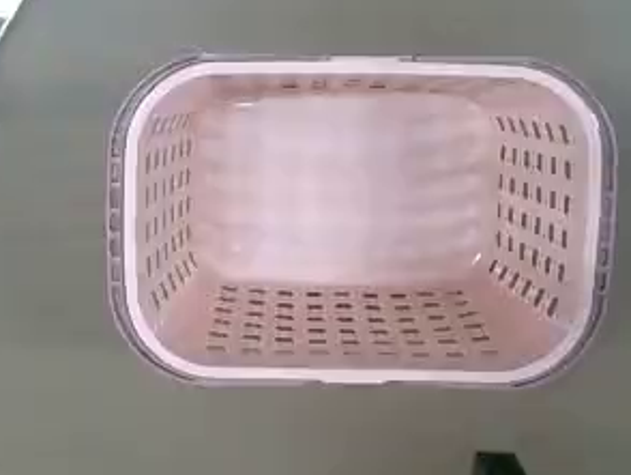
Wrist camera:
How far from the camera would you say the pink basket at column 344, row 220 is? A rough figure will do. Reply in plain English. The pink basket at column 344, row 220 sits about 667 millimetres away.
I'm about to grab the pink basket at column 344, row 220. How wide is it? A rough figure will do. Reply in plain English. It measures about 197 millimetres.
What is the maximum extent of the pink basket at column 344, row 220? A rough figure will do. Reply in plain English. Looks like 299 millimetres.
